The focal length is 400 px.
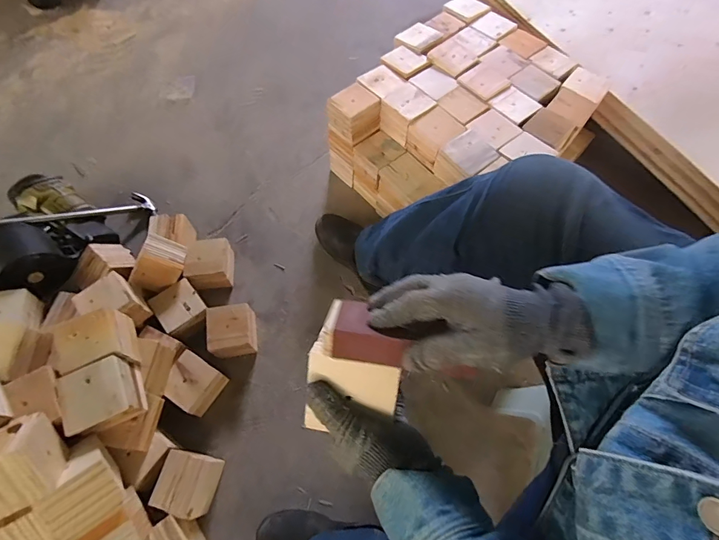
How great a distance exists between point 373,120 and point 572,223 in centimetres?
57.9

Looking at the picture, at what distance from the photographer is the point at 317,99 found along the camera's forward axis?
4.136 feet

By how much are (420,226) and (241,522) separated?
0.665 m

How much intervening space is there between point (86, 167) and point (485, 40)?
3.765ft

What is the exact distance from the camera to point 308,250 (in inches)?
40.04

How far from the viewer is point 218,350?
83.2 cm

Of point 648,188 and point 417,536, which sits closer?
point 417,536

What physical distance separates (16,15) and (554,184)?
2.293m

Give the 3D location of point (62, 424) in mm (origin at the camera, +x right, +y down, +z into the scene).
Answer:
(-472, 245, 624)

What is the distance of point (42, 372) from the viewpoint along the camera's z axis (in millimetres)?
646

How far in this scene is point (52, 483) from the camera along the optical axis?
56.0 centimetres

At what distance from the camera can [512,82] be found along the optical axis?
0.974 m

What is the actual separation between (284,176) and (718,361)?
3.447 feet

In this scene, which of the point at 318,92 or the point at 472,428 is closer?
the point at 472,428

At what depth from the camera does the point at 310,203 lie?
1.093 meters

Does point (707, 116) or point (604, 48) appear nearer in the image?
point (707, 116)

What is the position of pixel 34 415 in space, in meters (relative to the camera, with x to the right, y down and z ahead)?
(-0.489, 0.219, 0.590)

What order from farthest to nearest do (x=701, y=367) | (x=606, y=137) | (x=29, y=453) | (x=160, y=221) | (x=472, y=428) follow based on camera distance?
(x=606, y=137) > (x=160, y=221) > (x=472, y=428) > (x=29, y=453) > (x=701, y=367)

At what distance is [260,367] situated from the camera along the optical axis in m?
0.871

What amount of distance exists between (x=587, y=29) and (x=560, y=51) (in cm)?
19.3

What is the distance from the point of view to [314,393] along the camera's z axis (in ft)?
1.277

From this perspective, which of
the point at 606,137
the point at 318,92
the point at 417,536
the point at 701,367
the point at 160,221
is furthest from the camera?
the point at 318,92

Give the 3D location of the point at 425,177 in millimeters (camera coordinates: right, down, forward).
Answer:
(156, -218, 940)
